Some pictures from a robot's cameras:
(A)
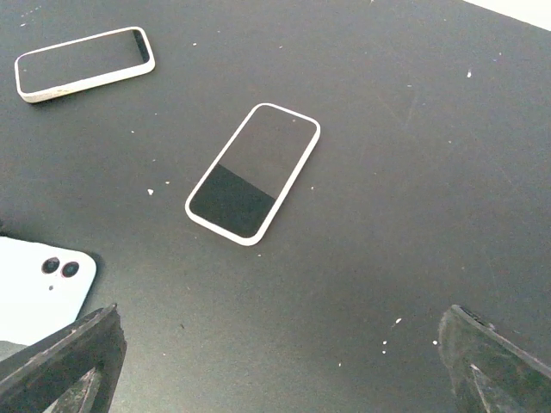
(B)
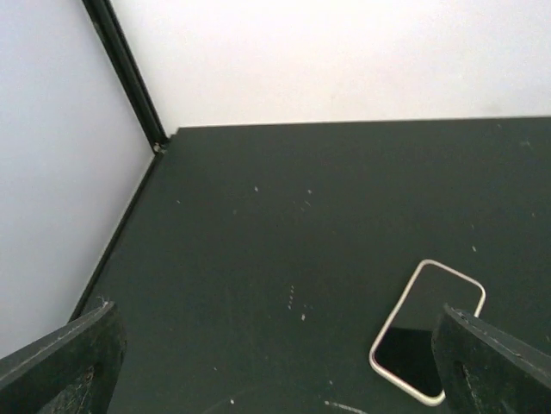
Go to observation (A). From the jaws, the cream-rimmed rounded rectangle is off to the left as seen in the photo.
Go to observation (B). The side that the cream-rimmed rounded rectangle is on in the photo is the right.
